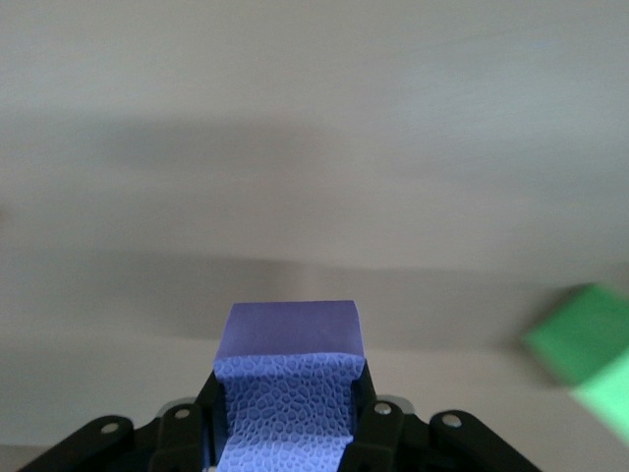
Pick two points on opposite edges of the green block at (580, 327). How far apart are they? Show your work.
Real span ≈ 5.0 cm
Opposite edges: (563, 306), (610, 363)
Span in pixels = sqrt((610 - 563)^2 + (363 - 306)^2) = 74 px
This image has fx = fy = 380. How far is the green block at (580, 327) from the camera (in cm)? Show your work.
Distance from the camera = focal length * real span / span in pixels = 380 * 5.0 / 74 = 25.7 cm
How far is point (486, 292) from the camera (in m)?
0.27
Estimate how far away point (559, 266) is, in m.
0.26
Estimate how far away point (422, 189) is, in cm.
24.9
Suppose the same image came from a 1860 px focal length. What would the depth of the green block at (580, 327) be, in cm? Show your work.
Distance from the camera = focal length * real span / span in pixels = 1860 * 5.0 / 74 = 125.7 cm
